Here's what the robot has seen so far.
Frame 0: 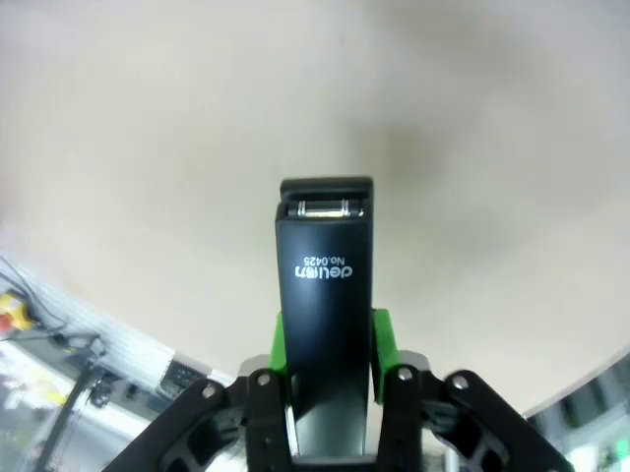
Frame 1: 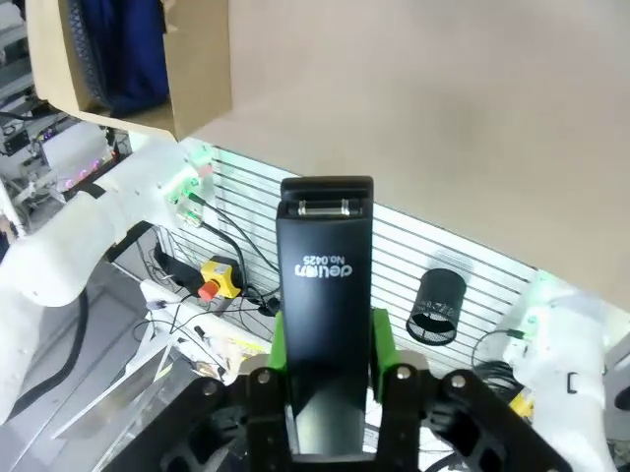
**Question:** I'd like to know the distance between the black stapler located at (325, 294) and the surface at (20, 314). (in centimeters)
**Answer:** About 53.0 centimetres apart.

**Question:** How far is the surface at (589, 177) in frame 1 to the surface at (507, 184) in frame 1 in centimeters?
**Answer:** I'd say 7.8 centimetres.

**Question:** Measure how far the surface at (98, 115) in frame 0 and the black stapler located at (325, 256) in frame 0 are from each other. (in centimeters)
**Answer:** The distance is about 21.9 centimetres.

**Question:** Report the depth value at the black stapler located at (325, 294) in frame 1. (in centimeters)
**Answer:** Roughly 11.2 centimetres from the viewpoint.

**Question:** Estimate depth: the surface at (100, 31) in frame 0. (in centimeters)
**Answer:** Close to 17.7 centimetres.

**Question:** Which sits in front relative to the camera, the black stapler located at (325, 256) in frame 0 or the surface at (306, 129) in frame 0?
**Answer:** It's the black stapler located at (325, 256) in frame 0.

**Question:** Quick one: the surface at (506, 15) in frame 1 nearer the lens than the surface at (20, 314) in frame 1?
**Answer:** Yep.

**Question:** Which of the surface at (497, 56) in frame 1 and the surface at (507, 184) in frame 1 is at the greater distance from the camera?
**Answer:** I'd go with the surface at (507, 184) in frame 1.

